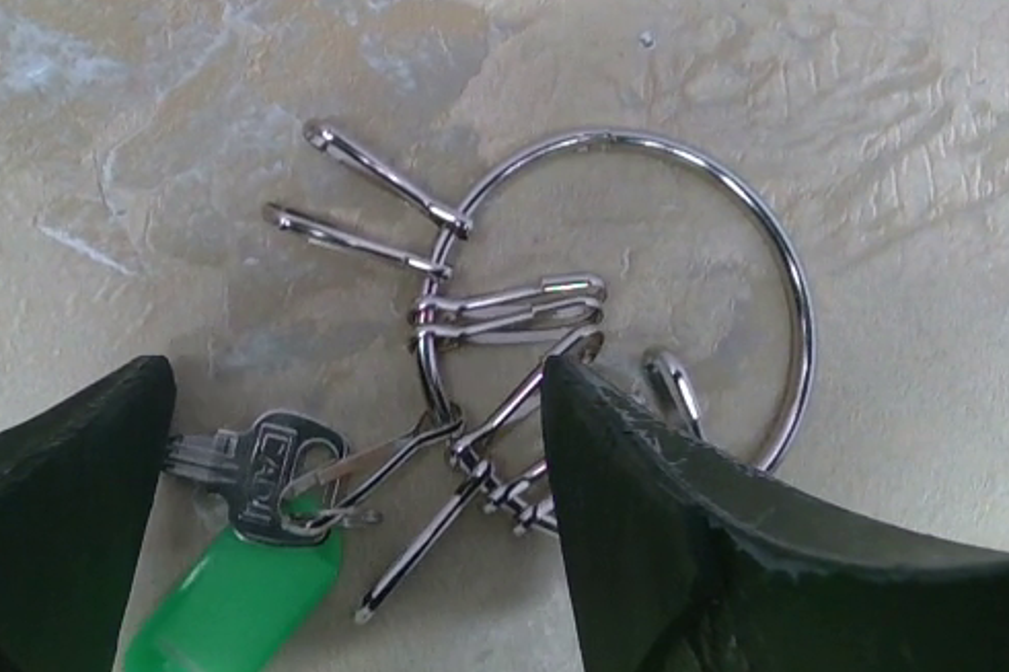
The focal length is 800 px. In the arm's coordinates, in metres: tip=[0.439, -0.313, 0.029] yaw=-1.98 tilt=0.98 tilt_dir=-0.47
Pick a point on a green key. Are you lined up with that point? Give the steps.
Green key: at (249, 592)
Going straight down, the gripper lands at: (353, 372)
Gap right in the image ≈ -0.018 m
Gap up in the image ≈ -0.038 m
Image right, in the arm's axes = (cos(yaw), sin(yaw)) = (cos(-1.98), sin(-1.98)) = (-0.398, -0.917)
Image up, in the arm's axes = (-sin(yaw), cos(yaw)) = (0.917, -0.398)
Move = gap right · image right + gap up · image up = -0.018 · (-0.398, -0.917) + (-0.038) · (0.917, -0.398) = (-0.028, 0.032) m
Target = tip + move = (0.439, -0.313) + (-0.028, 0.032) = (0.411, -0.281) m
Length of the move = √((-0.028)² + 0.032²) = 0.043 m
Lined up (within 0.02 m)? 0.043 ≥ 0.02, so no
